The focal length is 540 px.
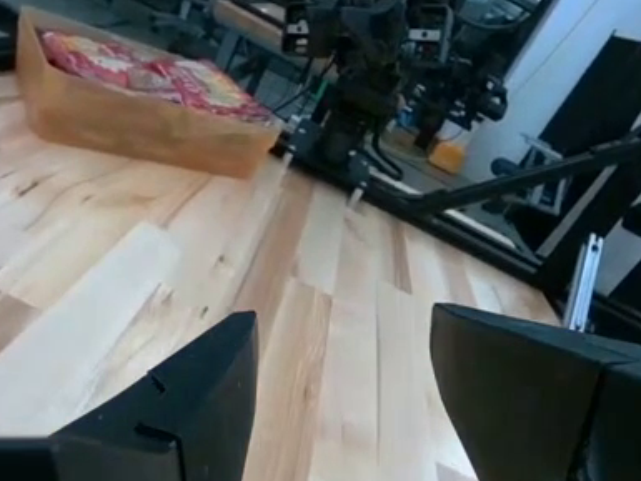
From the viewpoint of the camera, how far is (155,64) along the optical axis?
0.58 metres

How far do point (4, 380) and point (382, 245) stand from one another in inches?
18.51

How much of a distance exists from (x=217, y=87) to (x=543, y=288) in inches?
21.52

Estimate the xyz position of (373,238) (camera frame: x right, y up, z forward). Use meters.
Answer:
(0.064, 0.002, 0.666)

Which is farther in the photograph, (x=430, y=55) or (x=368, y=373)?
(x=430, y=55)

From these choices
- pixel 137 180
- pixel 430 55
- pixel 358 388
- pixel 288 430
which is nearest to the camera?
pixel 288 430

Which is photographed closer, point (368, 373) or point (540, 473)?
point (540, 473)

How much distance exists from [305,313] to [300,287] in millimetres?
38

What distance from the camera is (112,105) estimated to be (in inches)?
18.87

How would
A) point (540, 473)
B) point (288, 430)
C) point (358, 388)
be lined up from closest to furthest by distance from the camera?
point (540, 473) → point (288, 430) → point (358, 388)

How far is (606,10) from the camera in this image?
3807 mm

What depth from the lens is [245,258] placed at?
47.2 cm

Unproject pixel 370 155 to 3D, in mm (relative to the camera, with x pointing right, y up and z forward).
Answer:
(71, 123, 786)

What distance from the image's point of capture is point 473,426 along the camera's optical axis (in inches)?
3.47

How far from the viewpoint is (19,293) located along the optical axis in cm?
30.2

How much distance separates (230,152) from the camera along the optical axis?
0.58 m

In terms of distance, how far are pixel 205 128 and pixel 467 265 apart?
1.345 ft

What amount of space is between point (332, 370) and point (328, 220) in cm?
27.0

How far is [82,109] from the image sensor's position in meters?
0.47

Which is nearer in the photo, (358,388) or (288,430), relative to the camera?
(288,430)

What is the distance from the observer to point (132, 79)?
1.624ft

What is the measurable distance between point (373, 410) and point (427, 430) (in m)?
0.04

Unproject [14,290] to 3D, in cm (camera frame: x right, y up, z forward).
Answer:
(-17.8, -2.9, 30.3)
